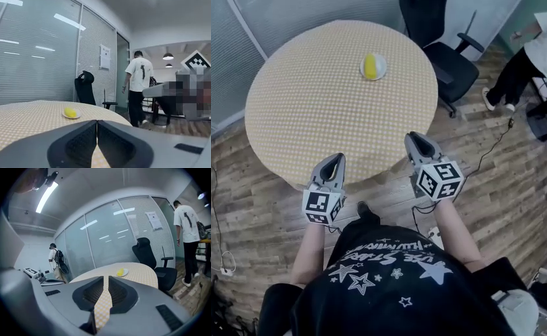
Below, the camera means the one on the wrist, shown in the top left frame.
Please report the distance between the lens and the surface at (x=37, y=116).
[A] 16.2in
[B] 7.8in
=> A
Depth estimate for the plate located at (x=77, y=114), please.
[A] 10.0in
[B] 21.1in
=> B
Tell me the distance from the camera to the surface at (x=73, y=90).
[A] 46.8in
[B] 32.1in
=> A
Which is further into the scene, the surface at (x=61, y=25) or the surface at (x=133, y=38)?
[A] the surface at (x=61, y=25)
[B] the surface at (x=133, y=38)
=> B
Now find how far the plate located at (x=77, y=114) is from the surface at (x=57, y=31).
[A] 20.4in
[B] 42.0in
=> B
